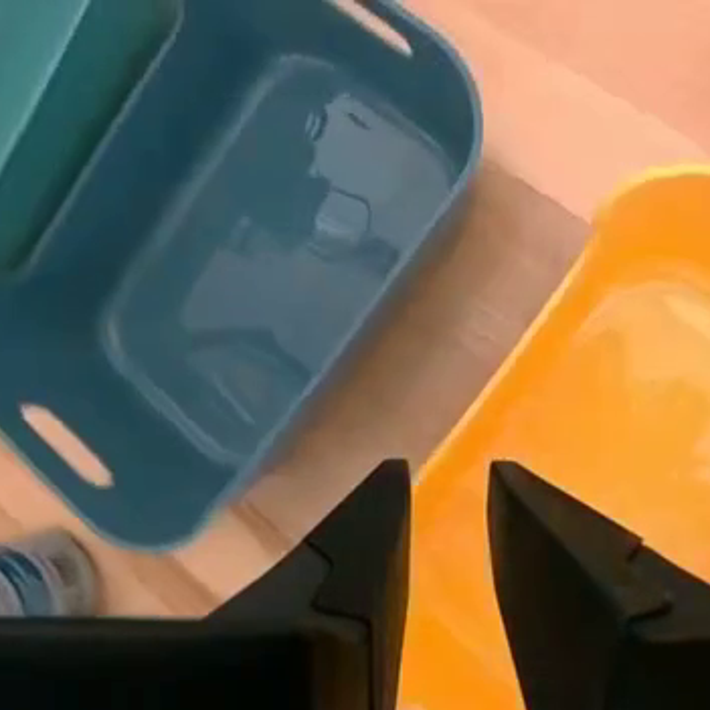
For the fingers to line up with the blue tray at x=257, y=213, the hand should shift 71 mm to the left.
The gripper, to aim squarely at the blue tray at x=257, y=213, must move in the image up.
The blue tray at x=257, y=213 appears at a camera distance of 300 mm.
